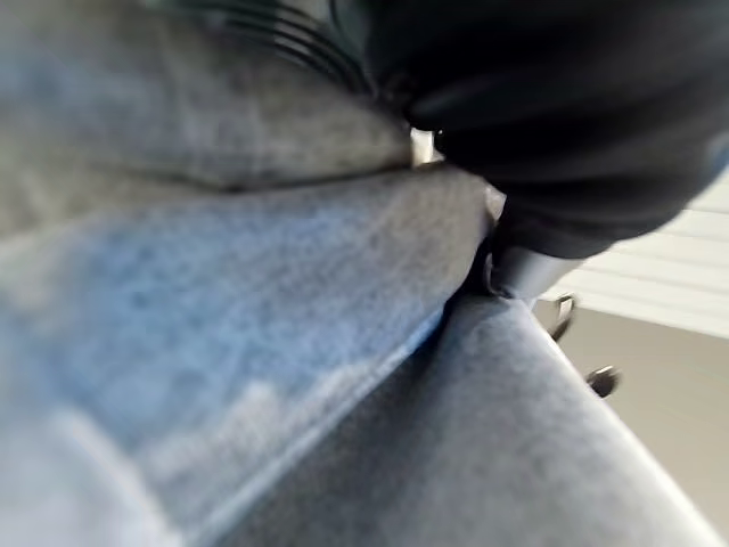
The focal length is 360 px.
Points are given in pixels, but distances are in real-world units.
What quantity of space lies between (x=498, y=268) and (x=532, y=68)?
0.141 ft

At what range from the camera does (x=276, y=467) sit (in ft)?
0.197

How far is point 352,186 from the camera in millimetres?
70

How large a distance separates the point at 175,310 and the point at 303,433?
3.0 cm

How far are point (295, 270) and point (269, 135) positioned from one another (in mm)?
23

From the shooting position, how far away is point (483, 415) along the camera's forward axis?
63 millimetres

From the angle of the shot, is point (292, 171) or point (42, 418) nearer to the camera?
point (42, 418)

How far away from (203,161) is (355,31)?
3.3 centimetres

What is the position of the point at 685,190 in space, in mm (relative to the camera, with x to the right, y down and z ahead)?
(56, -19, 64)

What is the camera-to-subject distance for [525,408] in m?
0.061

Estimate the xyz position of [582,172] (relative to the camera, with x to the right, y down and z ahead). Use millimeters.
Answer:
(36, -21, 61)

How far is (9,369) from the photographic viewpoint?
43 mm

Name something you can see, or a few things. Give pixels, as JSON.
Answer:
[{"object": "cloth", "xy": [286, 343]}]

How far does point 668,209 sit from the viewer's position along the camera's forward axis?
0.222ft

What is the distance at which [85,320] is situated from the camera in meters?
0.047

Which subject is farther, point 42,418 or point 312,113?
point 312,113

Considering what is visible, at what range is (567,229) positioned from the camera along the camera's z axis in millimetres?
73
